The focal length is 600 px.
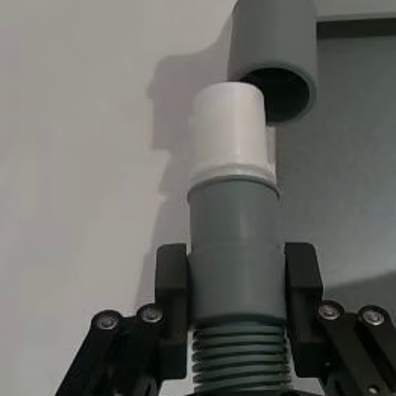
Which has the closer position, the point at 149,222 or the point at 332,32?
the point at 149,222

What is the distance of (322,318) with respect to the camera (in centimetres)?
15.3

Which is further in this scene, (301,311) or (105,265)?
(105,265)

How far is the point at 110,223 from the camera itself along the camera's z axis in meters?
0.274

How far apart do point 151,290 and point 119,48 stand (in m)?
0.130

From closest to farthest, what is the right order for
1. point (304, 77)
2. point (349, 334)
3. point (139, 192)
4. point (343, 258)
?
point (349, 334) < point (304, 77) < point (139, 192) < point (343, 258)

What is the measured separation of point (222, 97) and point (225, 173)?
0.085 ft

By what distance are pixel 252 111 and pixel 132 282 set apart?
0.111 m

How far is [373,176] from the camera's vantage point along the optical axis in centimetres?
110.8

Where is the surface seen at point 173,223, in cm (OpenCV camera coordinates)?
(-1.1, 1.2, 27.2)

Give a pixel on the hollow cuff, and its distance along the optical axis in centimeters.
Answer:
[272,44], 20.0 centimeters

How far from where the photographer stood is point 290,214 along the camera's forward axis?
109.2 centimetres

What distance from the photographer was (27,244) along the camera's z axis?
27.2 cm

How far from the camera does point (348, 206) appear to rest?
108.7 centimetres

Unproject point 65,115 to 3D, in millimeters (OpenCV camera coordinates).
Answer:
(-65, -40, 297)

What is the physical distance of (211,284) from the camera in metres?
0.163

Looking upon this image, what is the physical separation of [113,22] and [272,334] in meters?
0.217

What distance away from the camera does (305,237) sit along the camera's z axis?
42.17 inches
